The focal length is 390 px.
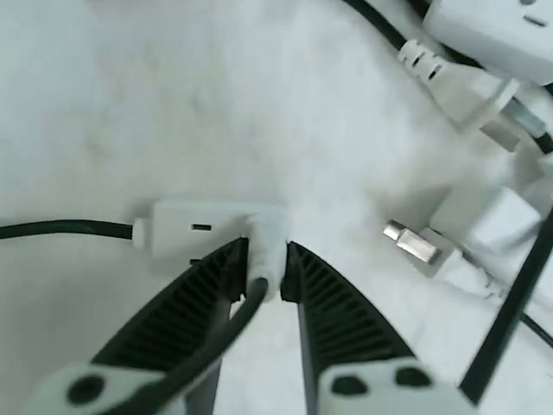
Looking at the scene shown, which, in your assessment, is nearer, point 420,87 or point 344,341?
point 344,341

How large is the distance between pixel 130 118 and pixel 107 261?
5.5 centimetres

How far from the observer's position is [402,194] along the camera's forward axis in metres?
0.143

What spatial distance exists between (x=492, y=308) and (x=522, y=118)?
7.0cm

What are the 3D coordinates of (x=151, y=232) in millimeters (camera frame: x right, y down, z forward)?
(-45, 11, 146)

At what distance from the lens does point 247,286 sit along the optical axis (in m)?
0.121

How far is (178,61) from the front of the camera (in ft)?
0.455

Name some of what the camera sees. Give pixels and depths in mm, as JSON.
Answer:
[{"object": "small white plug", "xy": [263, 242], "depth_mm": 130}, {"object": "white outlet socket", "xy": [194, 229], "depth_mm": 146}]

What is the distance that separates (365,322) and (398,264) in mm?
58

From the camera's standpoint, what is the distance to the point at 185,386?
7.5cm

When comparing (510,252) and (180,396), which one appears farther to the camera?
(510,252)

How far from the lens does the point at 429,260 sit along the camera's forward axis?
0.141 m

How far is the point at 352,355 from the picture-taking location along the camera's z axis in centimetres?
8.5

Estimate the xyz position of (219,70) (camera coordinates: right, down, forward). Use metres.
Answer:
(-0.019, -0.047, 0.139)

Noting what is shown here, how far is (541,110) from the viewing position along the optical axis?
0.461ft

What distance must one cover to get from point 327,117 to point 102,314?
11.4cm

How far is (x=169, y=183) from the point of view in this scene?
5.72 inches
